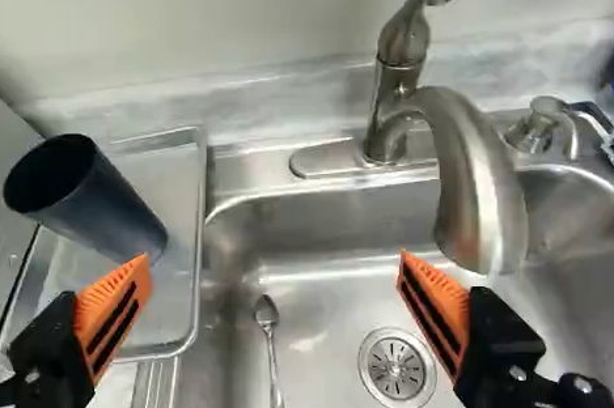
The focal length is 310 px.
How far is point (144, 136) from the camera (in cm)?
49.6
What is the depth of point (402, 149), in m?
0.404
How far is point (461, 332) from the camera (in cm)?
12.0
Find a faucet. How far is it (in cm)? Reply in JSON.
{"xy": [482, 212], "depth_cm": 18.1}
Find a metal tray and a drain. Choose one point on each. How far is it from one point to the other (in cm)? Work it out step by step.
Metal tray: at (164, 164), depth ≈ 48.9 cm
Drain: at (397, 369), depth ≈ 48.5 cm
Gap across the image ≈ 48.5 cm
Depth gap = 48.9 - 48.5 = 0.4 cm
Total distance = √(gap across the image² + depth gap²) = √(48.5² + 0.4²) = 48.5 cm
